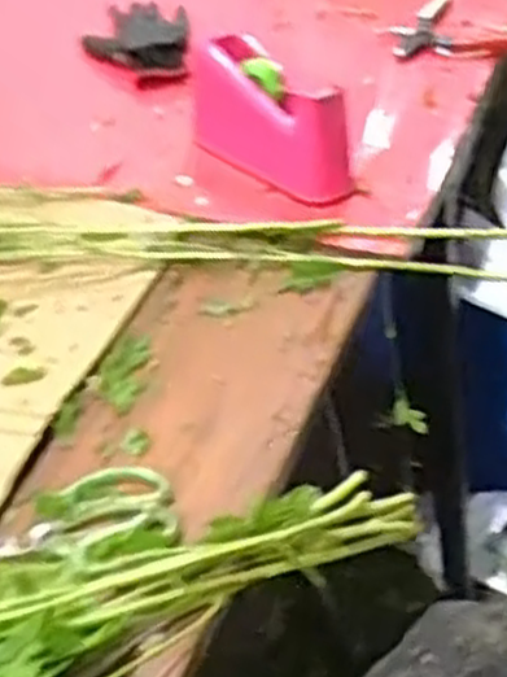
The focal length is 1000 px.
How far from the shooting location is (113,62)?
1.295 m

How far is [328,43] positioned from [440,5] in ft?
0.553

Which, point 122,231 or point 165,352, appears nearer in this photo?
point 165,352

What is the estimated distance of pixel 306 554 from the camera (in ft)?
2.348

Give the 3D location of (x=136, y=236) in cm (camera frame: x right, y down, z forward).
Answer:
(-11.2, -9.7, 99.1)

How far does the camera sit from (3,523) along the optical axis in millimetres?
747

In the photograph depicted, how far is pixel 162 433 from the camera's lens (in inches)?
31.44

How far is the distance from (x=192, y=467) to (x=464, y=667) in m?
0.447

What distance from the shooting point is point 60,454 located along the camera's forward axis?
31.50 inches

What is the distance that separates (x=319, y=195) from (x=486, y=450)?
72.8 cm

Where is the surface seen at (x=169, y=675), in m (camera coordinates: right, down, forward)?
(-0.055, 0.219, 0.642)

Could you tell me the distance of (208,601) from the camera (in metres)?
0.676

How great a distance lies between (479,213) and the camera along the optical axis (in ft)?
4.129

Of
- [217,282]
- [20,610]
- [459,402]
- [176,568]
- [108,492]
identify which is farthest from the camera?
[459,402]

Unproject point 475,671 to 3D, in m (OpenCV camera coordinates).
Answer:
(0.076, 0.114, 0.332)

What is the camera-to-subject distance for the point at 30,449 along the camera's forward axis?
788 mm

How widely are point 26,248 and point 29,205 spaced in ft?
0.214

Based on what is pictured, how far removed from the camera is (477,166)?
1.239 m

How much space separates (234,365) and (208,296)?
11.2cm

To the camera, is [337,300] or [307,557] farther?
[337,300]

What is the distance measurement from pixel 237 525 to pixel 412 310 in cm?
80.7

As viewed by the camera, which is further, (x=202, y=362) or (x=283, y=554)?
(x=202, y=362)

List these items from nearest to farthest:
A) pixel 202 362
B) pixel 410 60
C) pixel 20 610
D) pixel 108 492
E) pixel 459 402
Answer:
pixel 20 610 → pixel 108 492 → pixel 202 362 → pixel 410 60 → pixel 459 402
